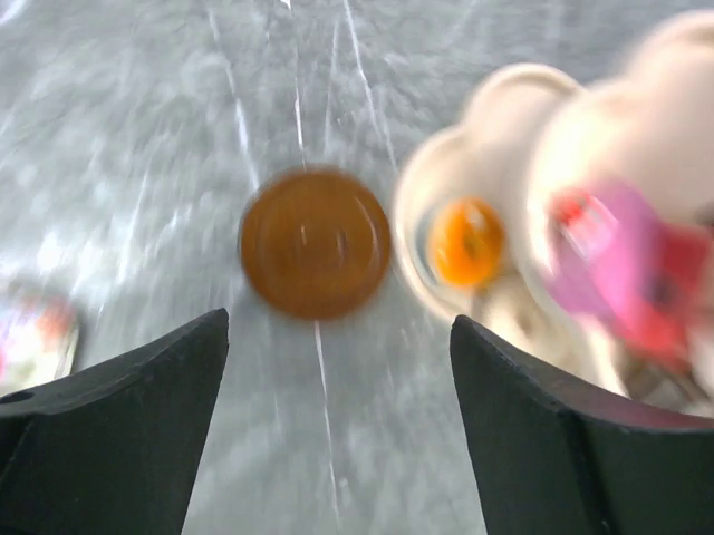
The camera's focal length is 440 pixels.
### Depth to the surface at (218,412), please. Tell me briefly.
Approximately 28.7 centimeters.

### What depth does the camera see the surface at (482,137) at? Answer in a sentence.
It's roughly 35.8 centimeters from the lens.

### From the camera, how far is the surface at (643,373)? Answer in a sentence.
I'd estimate 23.5 centimeters.

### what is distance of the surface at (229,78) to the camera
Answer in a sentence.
I'd say 28.7 centimeters.

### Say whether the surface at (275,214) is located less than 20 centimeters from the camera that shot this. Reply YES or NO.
NO

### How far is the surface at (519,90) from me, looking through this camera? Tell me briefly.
Close to 37.3 centimeters.

